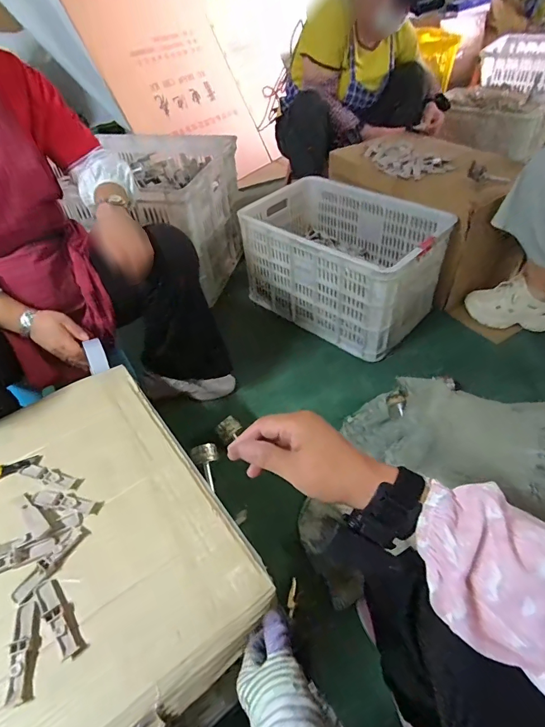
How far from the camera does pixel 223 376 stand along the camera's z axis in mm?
1076

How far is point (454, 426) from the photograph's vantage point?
0.79 m

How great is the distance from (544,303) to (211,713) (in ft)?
4.06

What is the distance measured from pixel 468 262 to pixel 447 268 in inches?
2.32

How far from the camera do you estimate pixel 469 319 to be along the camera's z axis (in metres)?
1.23

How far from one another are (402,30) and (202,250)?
109.6cm

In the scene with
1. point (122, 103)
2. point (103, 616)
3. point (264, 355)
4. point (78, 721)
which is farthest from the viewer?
point (122, 103)

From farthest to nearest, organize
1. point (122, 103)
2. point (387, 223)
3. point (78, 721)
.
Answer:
point (122, 103) > point (387, 223) > point (78, 721)

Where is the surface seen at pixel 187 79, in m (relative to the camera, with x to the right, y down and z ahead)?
(-0.398, -1.337, 1.894)

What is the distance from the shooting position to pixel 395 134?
144.3 cm

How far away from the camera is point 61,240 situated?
85.6cm

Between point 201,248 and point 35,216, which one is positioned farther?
point 201,248

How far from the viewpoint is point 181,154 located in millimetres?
1384

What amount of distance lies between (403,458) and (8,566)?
702mm

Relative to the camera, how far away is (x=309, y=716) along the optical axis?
14.44 inches

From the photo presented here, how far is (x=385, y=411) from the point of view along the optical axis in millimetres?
1006

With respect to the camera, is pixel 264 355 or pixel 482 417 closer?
pixel 482 417

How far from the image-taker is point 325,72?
139.4 centimetres

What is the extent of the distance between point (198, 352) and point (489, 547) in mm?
846

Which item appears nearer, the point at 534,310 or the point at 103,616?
the point at 103,616

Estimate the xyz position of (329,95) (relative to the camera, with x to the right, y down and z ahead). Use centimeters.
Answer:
(20.3, -95.9, 144.4)

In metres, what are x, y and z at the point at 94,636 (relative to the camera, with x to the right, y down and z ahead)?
(-0.203, 0.312, 0.459)

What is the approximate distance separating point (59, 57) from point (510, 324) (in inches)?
80.46
